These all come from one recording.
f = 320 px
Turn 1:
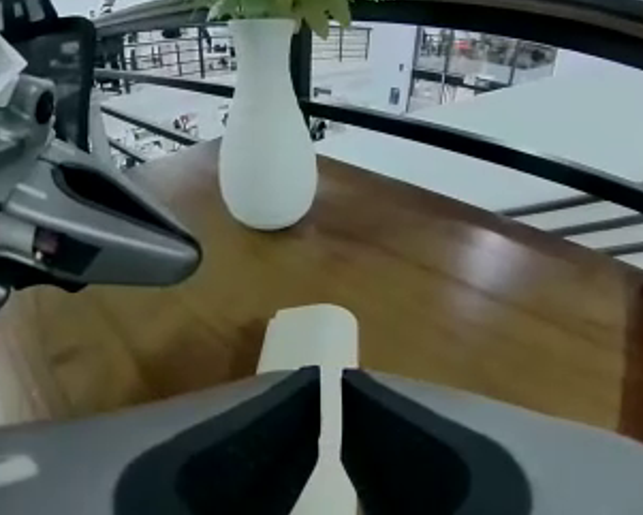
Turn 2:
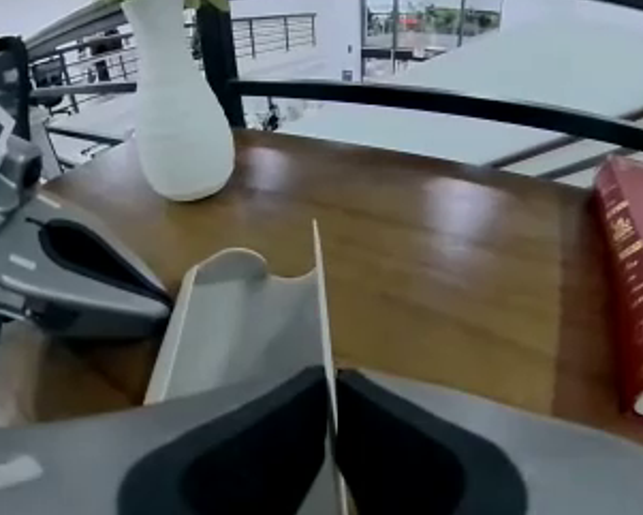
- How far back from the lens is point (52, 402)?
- 6.3 in.
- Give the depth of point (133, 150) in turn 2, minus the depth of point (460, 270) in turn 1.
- 6.4 in.
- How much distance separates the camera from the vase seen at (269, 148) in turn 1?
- 11.0 in.
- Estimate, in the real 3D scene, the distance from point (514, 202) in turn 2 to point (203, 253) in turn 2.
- 11.7 in.
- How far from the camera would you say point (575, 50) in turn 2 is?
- 47.8 in.
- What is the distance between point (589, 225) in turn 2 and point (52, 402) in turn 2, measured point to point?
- 17.5 in.
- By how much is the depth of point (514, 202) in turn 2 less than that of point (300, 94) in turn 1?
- 11.0 in.
